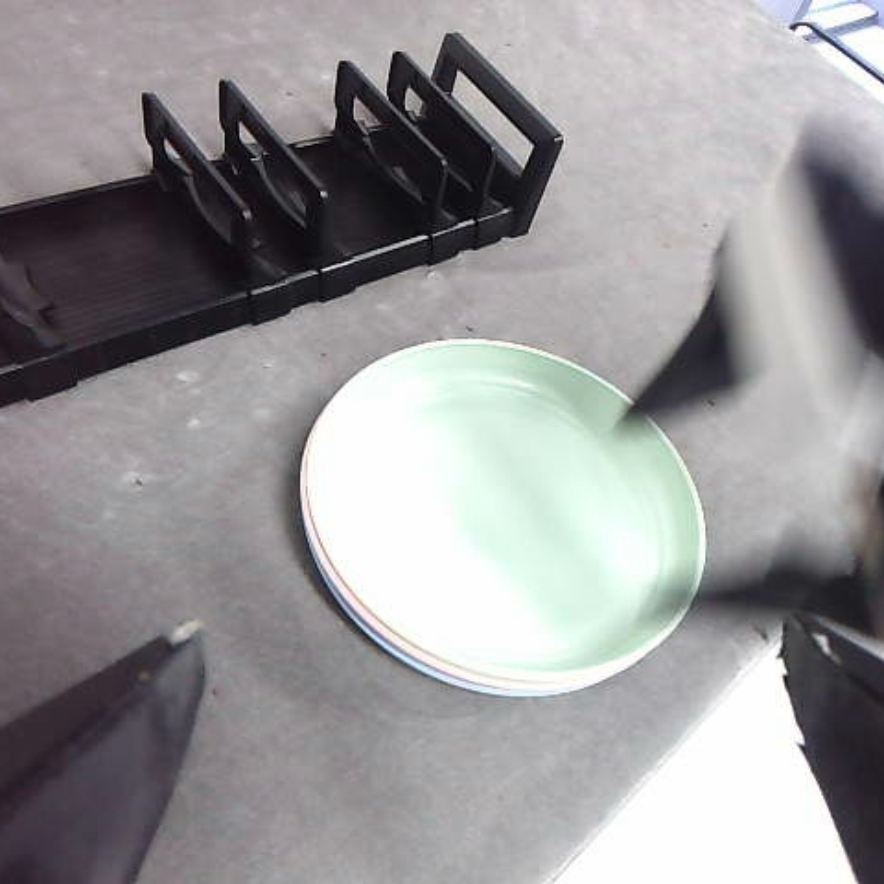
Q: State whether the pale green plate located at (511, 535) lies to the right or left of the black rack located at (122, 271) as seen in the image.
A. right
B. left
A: A.
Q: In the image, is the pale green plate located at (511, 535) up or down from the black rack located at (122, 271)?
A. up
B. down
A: B.
